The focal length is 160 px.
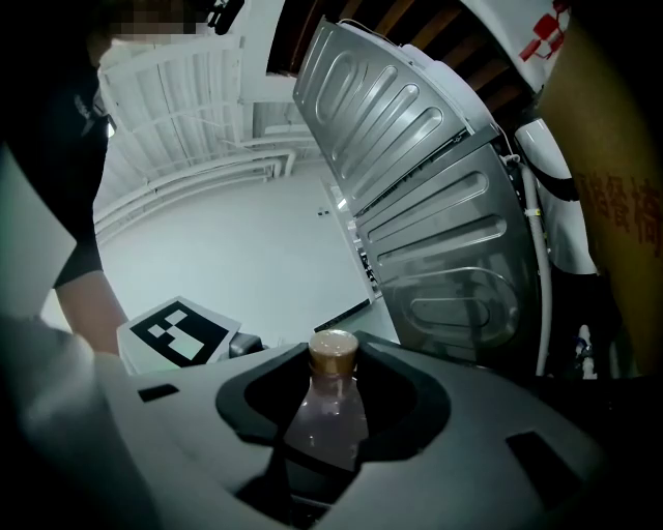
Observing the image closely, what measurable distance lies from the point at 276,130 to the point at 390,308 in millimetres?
1923

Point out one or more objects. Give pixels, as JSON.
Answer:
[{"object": "bottle", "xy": [332, 399]}]

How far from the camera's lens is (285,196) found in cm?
200.1

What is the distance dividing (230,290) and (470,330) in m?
2.02

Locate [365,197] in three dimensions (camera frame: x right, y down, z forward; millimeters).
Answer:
(109, -235, 502)

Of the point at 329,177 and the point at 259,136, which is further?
the point at 329,177

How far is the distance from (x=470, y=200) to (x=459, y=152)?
0.10m

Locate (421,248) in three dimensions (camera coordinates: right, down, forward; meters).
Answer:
(0.244, -0.048, 0.400)

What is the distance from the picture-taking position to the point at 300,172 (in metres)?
2.12

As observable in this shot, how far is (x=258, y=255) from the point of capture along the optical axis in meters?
1.78

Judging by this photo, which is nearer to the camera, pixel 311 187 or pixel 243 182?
pixel 243 182

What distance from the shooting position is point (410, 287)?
1.551ft

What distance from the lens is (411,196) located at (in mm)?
366

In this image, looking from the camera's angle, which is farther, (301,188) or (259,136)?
(301,188)

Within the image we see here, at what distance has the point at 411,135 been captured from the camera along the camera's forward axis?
0.947ft

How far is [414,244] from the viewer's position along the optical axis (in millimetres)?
414

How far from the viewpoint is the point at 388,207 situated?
0.44 m

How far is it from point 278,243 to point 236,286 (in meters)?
0.71
